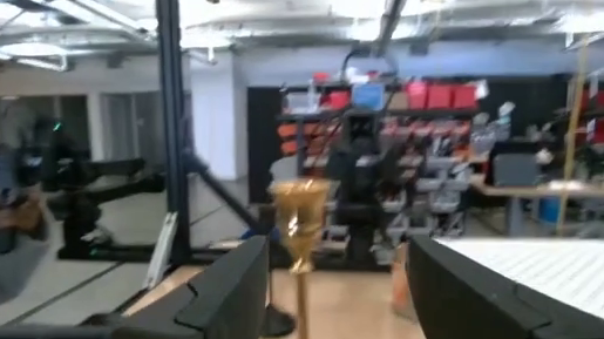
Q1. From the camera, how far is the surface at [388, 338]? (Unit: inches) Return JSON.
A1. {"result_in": 19.0}

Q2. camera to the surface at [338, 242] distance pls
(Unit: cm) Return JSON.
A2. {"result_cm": 82.0}

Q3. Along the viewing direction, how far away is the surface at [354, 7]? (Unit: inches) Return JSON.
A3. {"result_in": 174.4}

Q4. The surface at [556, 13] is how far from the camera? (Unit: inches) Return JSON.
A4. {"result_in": 166.3}

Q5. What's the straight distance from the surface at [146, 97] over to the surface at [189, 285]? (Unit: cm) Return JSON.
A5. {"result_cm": 501.7}

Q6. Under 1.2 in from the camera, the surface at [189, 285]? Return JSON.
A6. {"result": false}

